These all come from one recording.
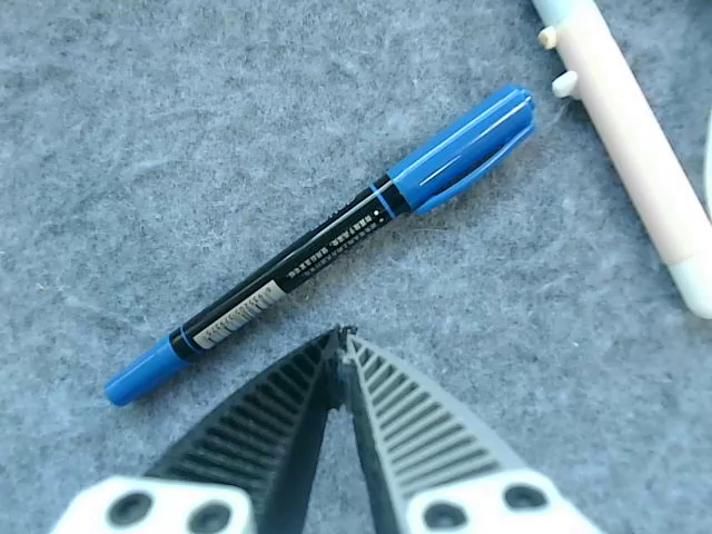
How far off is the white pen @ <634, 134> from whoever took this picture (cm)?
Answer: Approx. 12.6cm
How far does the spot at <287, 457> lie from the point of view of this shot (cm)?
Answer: Approx. 8.9cm
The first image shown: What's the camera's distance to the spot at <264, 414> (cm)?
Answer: Approx. 10.0cm
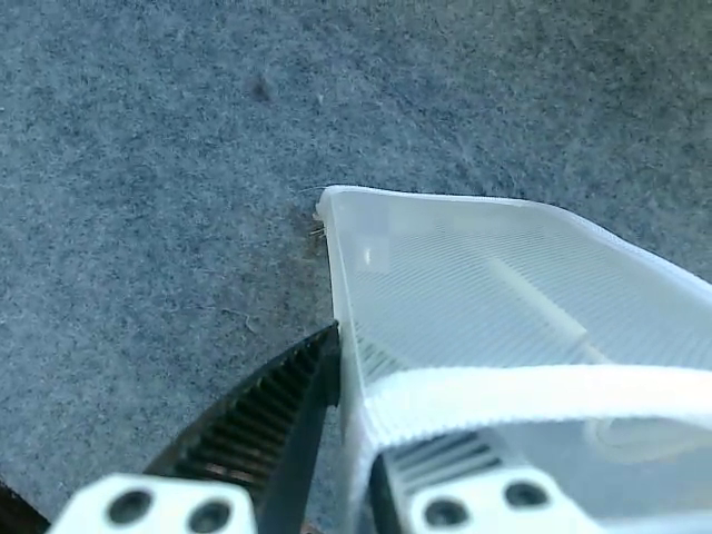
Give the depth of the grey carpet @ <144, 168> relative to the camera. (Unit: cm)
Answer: Approx. 28.1cm
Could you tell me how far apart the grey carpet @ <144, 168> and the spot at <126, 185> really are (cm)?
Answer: Approx. 1.3cm
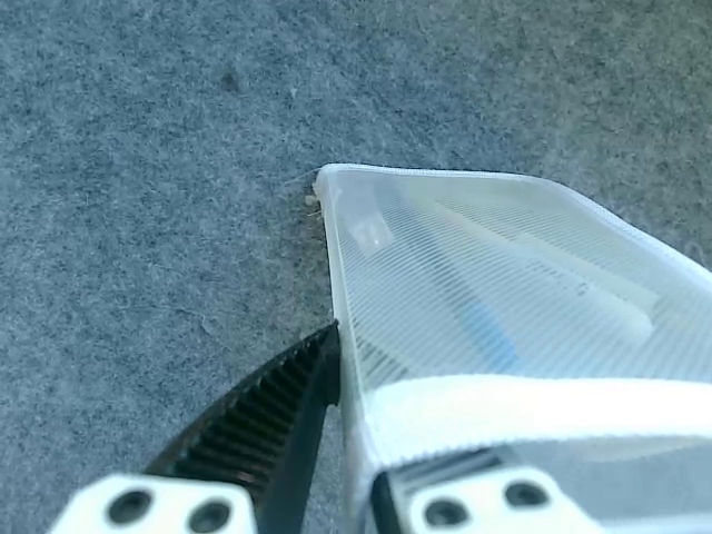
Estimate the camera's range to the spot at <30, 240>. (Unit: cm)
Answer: Approx. 25.7cm
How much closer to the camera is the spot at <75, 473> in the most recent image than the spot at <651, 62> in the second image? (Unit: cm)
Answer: 3.8cm
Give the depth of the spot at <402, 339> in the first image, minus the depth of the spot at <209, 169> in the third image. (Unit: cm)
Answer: -13.0cm
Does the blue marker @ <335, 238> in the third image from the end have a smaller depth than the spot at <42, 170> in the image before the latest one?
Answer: Yes
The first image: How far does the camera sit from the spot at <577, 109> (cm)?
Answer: Approx. 13.5cm
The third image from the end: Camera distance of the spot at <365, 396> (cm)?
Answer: Approx. 10.6cm
